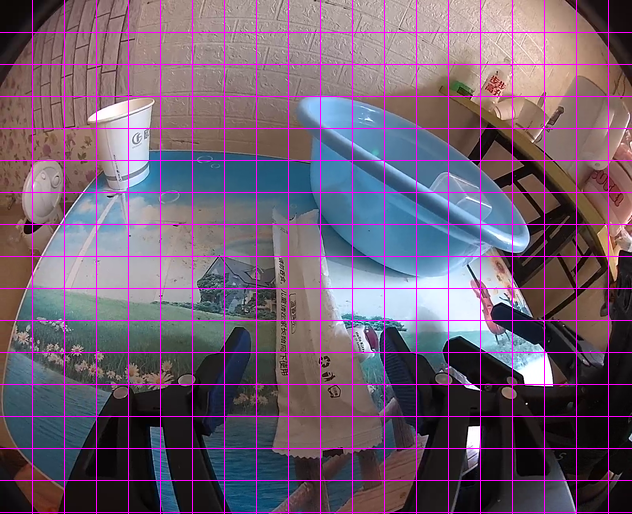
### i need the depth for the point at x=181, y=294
14.1 centimeters

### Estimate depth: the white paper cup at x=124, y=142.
14.8 centimeters

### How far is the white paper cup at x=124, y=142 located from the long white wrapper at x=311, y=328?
22.7 centimeters

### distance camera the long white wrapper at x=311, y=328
12.9 centimeters

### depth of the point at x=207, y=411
6.2 centimeters

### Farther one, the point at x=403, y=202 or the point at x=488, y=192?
the point at x=488, y=192

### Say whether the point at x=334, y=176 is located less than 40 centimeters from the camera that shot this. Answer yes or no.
yes

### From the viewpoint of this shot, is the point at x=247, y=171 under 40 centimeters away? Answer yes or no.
yes

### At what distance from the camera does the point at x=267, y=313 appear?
15.1 centimeters

